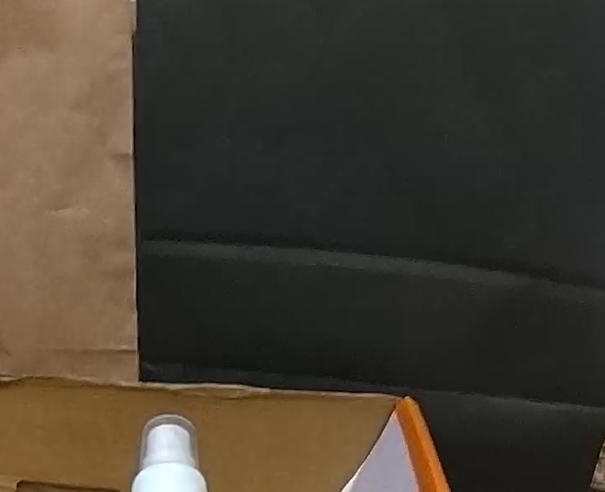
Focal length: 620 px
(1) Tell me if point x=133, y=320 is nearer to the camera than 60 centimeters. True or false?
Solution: true
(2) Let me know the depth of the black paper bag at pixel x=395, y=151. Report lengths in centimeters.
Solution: approx. 28.2 centimeters
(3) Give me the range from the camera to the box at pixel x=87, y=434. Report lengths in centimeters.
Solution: approx. 27.8 centimeters
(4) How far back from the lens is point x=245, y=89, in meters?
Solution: approx. 0.279 meters
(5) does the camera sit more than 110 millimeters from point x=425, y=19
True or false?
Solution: true
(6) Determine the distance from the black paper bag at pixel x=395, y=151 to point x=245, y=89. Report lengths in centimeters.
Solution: approx. 7.2 centimeters
